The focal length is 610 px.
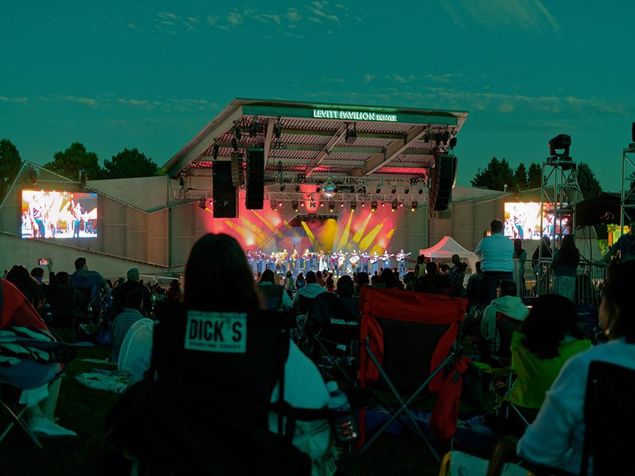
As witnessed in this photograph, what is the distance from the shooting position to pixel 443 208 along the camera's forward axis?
658 inches

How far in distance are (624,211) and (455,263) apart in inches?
116

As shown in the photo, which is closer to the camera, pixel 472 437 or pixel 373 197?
pixel 472 437

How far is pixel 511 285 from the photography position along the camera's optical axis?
4914 millimetres

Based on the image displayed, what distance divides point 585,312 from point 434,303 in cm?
236

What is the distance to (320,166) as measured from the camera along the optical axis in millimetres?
22000

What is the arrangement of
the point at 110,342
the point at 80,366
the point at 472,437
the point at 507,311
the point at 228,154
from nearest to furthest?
the point at 472,437
the point at 507,311
the point at 80,366
the point at 110,342
the point at 228,154

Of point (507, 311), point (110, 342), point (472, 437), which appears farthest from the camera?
point (110, 342)

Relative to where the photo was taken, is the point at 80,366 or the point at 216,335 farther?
the point at 80,366

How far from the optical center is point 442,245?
22453 mm

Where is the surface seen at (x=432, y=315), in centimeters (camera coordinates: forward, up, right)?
(354, -45, 67)

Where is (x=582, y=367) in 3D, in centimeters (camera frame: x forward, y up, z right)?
(148, -32, 64)

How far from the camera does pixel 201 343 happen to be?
1737mm

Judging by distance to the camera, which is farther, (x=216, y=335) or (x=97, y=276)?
(x=97, y=276)

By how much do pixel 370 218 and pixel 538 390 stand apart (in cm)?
2207

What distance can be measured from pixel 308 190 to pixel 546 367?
21.4 m

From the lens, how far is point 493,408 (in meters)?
4.69

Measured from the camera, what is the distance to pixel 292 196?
80.1 feet

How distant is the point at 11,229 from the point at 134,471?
2066 centimetres

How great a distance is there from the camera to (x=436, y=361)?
3.48 meters

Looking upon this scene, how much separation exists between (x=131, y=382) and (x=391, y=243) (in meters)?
21.0

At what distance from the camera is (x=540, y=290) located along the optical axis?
1077cm

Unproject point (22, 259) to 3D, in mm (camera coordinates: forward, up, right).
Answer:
(19562, -700, -9503)
